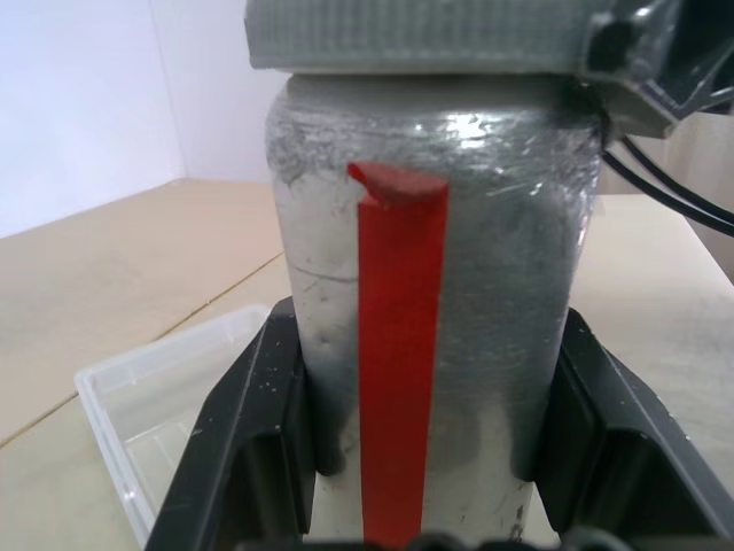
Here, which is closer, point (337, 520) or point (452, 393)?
point (452, 393)

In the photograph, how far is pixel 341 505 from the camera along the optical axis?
79mm

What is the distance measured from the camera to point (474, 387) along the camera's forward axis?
0.060 metres

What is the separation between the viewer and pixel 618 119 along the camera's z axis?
60 mm

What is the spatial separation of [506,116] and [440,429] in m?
0.042

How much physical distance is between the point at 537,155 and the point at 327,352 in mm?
38

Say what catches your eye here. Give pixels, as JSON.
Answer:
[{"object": "upright jar", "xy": [436, 288]}]

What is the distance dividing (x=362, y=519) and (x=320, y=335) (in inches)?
1.27

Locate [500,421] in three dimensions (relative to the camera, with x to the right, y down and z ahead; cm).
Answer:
(1.9, 2.1, 6.4)

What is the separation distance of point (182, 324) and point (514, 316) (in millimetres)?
343

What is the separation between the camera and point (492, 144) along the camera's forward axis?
0.176ft

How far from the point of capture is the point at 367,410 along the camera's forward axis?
0.201 feet

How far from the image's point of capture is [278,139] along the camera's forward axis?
6.0 cm

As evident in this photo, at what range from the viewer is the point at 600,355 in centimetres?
6.9

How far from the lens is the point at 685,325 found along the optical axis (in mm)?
314

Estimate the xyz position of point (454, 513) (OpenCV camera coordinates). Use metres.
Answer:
(0.013, 0.039, 0.072)
